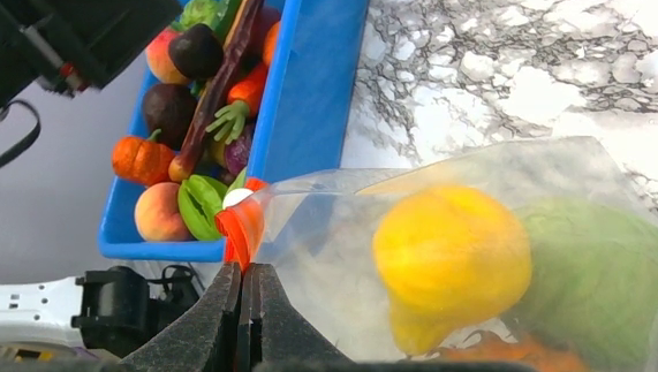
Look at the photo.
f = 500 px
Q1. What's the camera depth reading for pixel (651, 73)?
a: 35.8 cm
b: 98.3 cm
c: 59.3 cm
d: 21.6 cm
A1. a

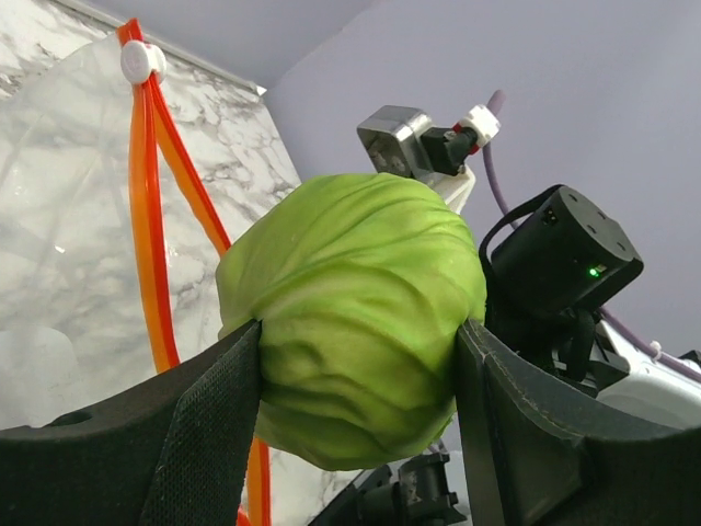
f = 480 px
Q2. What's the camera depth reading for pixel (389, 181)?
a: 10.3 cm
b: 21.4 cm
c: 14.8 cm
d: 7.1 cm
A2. c

